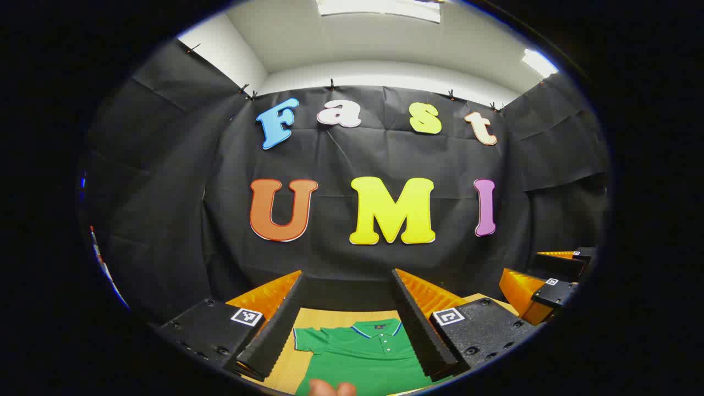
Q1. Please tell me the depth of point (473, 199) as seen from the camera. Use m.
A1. Around 0.633 m

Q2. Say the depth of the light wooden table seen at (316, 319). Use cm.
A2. Around 49.4 cm

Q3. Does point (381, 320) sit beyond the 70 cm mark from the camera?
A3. No

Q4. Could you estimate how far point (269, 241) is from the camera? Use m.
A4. Around 0.643 m

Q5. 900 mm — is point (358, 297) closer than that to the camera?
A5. Yes

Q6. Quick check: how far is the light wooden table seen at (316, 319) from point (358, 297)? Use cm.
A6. Around 18.9 cm

